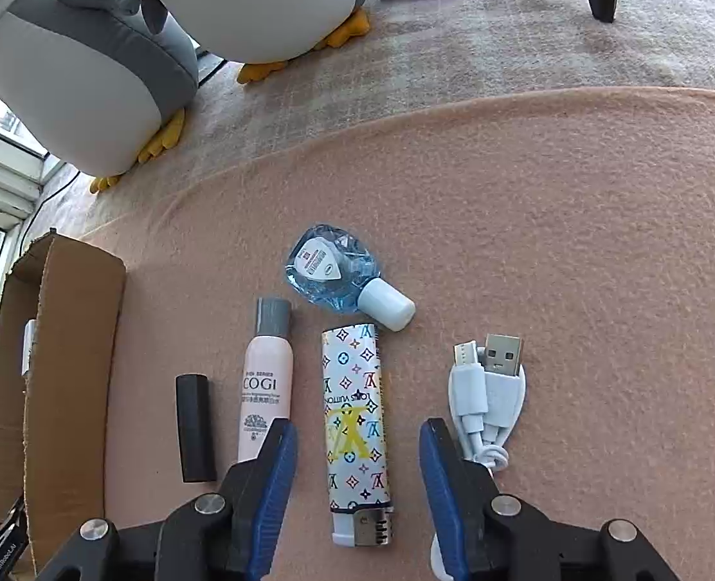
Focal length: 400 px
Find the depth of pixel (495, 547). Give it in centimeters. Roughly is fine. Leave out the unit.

6

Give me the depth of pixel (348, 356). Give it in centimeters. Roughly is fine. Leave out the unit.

14

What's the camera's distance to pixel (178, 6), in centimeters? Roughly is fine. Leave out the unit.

19

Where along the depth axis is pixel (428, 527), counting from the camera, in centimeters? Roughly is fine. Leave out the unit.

12

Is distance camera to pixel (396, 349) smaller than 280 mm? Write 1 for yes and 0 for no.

1

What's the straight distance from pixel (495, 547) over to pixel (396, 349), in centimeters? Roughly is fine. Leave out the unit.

9

